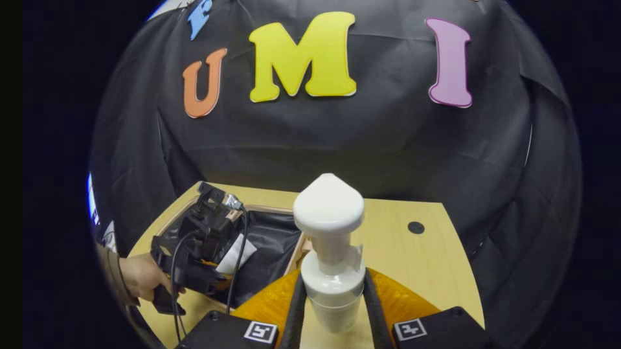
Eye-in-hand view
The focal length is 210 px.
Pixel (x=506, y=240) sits 61.6 centimetres from the camera.
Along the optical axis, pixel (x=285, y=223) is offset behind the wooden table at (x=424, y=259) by 12.6 centimetres.
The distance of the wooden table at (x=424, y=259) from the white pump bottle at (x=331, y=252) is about 48.1 centimetres.
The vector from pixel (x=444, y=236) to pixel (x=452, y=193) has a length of 24.1 centimetres.
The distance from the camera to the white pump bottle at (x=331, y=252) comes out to 9.7 centimetres.
